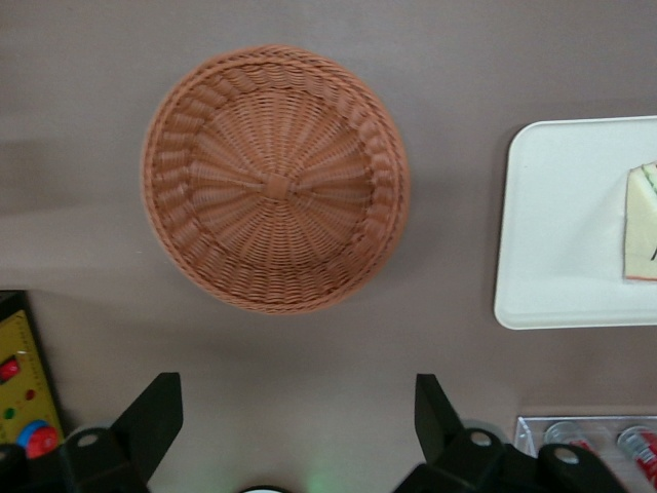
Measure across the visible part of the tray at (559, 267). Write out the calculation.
Physical span ≈ 26.7 cm
Edge pixels: (575, 120), (575, 326)
Span in the image = 326 - 120 = 206 px
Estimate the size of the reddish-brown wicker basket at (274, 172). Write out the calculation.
Physical span ≈ 28.9 cm
Edge pixels: (276, 45), (276, 312)
Span in the image = 312 - 45 = 267 px
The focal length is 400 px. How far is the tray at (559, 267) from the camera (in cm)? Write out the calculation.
Depth = focal length · physical span / span in the image = 400 · 26.7 / 206 = 51.8 cm
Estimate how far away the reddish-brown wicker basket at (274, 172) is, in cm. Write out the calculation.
Depth = focal length · physical span / span in the image = 400 · 28.9 / 267 = 43.3 cm
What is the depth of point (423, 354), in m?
0.56
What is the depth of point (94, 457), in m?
0.10
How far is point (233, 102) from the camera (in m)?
0.44
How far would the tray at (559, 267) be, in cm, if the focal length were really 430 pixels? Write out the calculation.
Depth = focal length · physical span / span in the image = 430 · 26.7 / 206 = 55.7 cm
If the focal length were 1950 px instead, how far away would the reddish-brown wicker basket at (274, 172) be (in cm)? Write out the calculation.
Depth = focal length · physical span / span in the image = 1950 · 28.9 / 267 = 211.1 cm
